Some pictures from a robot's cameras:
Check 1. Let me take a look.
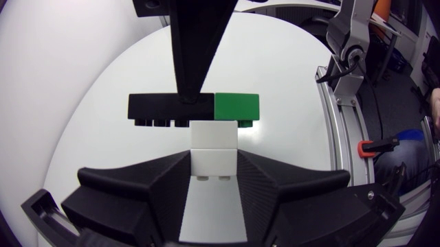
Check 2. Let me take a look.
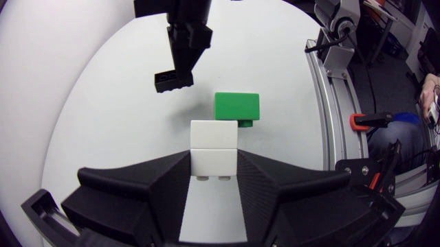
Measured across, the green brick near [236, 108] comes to 0.8 inches.
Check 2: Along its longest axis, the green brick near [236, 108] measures 1.3 inches.
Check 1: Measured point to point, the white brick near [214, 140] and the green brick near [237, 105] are 1.1 inches apart.
